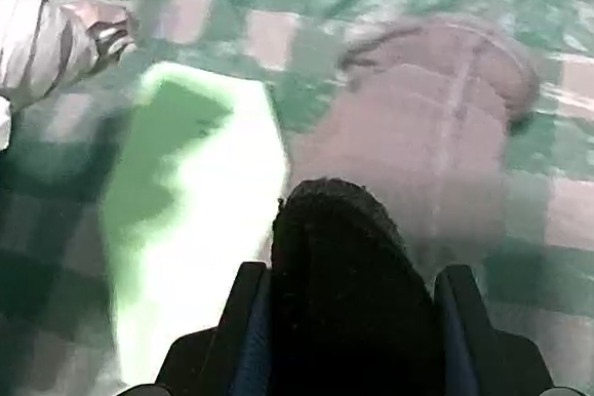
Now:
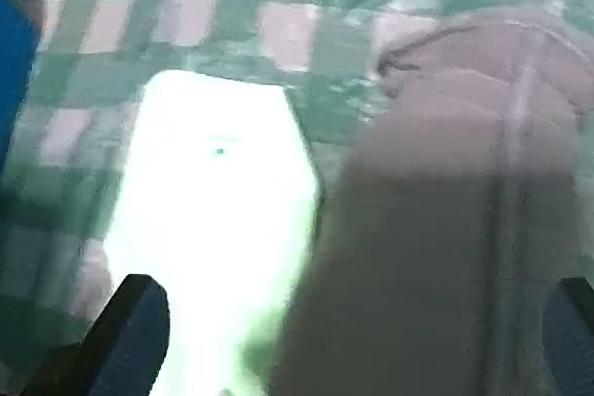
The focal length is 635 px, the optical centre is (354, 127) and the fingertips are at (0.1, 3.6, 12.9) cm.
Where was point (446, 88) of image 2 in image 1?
[395, 81]
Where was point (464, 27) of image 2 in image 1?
[411, 29]
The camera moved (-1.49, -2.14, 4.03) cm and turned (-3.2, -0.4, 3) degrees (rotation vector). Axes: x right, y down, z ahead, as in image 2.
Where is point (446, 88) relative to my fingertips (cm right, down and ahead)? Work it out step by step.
Same point in image 1: (395, 81)
Lens distortion: small
With the camera's turn undone = (395, 81) rotated by (3.2, 0.4, -3) degrees = (396, 43)
Shift in x = 396 - 446 = -50 px
Pixels from centre = 396 - 354 = 42 px
Depth = (focal length * move right - pixels from centre * move ahead) / shift = (635 * (-1.49) - 42 * 4.03) / (-50) = (-946.15 - 169.26) / (-50) = -1115.41 / (-50) = 22.3 cm
Right of the camera = (x - centre x) * depth / focal length = (446 - 354) * 22.3 / 635 = 3.2 cm
Down from the camera = (y - centre y) * depth / focal length = (88 - 127) * 22.3 / 635 = -1.4 cm
From the fingertips = (right, down, depth) - fingertips = (3.2, -1.4, 22.3) - (0.1, 3.6, 12.9) = (3.1, -5.0, 9.4) cm
Between the fingers? no
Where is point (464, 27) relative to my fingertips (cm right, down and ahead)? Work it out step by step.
Same point in image 1: (411, 29)
Lens distortion: small
With the camera's turn undone = (411, 29) rotated by (3.2, 0.4, -3) degrees = (410, -11)
Shift in x = 410 - 464 = -54 px
Pixels from centre = 410 - 354 = 56 px
Depth = (focal length * move right - pixels from centre * move ahead) / shift = (635 * (-1.49) - 56 * 4.03) / (-54) = (-946.15 - 225.68) / (-54) = -1171.83 / (-54) = 21.7 cm
Right of the camera = (x - centre x) * depth / focal length = (464 - 354) * 21.7 / 635 = 3.8 cm
Down from the camera = (y - centre y) * depth / focal length = (27 - 127) * 21.7 / 635 = -3.4 cm
From the fingertips = (right, down, depth) - fingertips = (3.8, -3.4, 21.7) - (0.1, 3.6, 12.9) = (3.7, -7.0, 8.8) cm
Between the fingers? no
